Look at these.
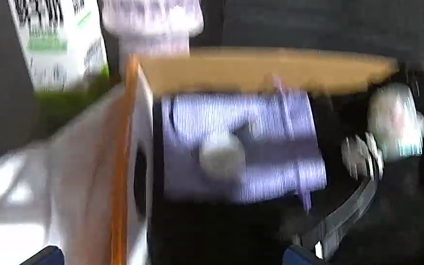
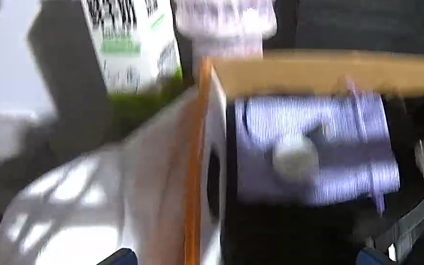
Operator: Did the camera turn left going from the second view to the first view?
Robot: No
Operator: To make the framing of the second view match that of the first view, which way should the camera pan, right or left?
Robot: Right
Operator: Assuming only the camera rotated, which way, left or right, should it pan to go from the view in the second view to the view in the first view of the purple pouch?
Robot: Right
